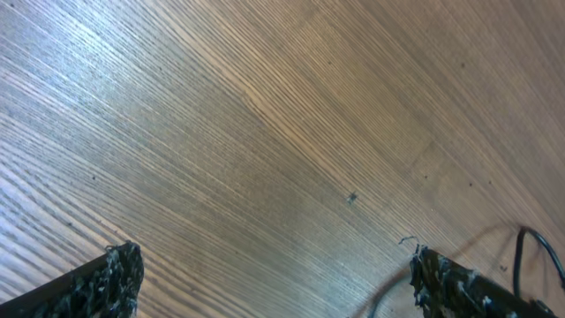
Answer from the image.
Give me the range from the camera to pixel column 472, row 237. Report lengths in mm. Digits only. 308
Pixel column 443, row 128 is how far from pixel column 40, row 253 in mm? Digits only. 343
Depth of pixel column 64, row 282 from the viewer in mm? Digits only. 66
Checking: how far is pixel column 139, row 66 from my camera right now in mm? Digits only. 189
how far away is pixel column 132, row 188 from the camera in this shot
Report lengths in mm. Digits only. 192
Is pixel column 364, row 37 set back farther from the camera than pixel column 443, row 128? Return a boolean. false
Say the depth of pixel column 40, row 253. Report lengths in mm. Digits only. 176
